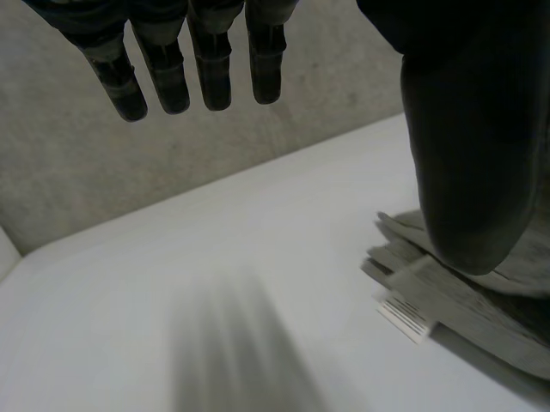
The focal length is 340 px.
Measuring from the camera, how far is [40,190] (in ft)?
2.136

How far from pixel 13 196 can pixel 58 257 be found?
171 mm

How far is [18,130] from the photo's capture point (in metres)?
0.610

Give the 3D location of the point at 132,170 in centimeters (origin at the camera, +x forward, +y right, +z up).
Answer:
(69.0, -29.4, 7.9)

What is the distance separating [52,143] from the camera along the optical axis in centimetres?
63.3

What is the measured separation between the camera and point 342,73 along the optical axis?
2.510 ft

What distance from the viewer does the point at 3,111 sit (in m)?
0.595

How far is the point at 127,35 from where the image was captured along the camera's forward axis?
2.016 feet

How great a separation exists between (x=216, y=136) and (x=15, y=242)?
451mm

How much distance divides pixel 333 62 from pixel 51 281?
26.99 inches

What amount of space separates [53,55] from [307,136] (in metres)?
0.515

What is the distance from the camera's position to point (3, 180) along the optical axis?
0.627 meters

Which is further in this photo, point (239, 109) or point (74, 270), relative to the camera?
point (239, 109)

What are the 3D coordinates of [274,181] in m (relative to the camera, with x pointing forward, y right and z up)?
(0.634, -0.002, 0.051)

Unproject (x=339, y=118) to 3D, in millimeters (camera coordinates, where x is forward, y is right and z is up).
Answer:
(797, 149, 213)

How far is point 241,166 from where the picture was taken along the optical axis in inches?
29.83

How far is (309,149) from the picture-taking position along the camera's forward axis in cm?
76.6

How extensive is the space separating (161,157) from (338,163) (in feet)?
1.184

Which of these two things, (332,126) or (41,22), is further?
(332,126)

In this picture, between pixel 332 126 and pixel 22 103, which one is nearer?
pixel 22 103

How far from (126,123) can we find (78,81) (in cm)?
10.6
